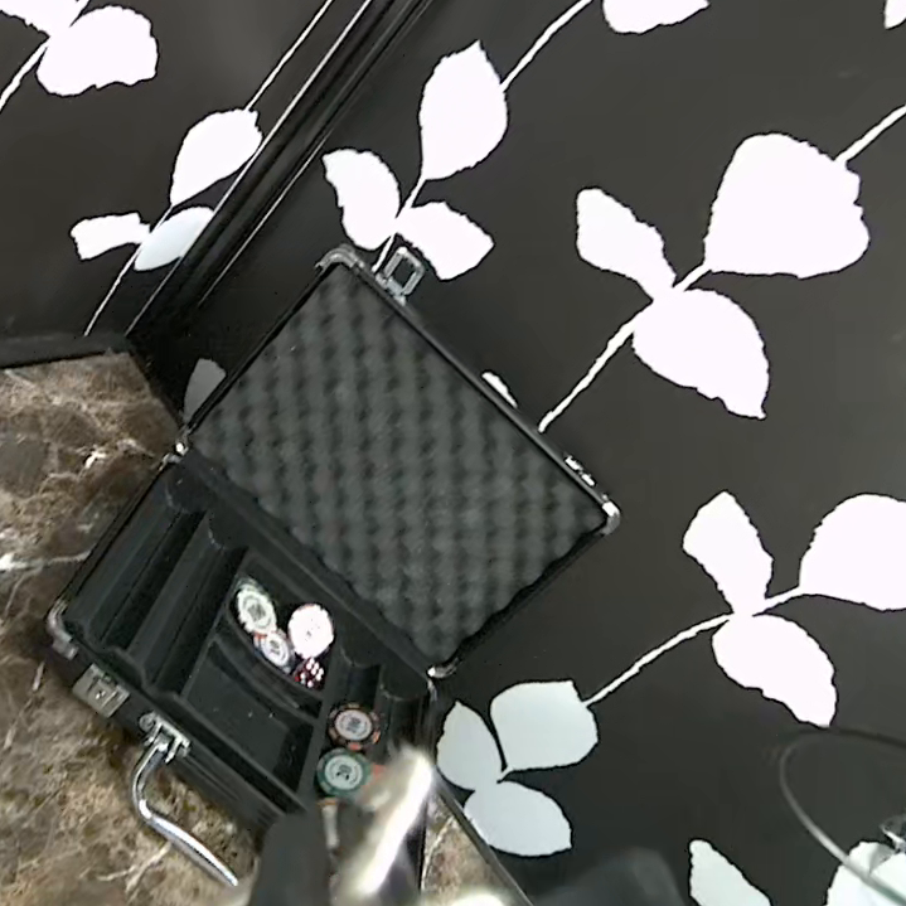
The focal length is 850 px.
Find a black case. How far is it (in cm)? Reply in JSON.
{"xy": [359, 478], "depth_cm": 69.7}
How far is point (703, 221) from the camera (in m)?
0.64
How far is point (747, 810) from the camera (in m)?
0.66
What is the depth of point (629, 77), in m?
0.65
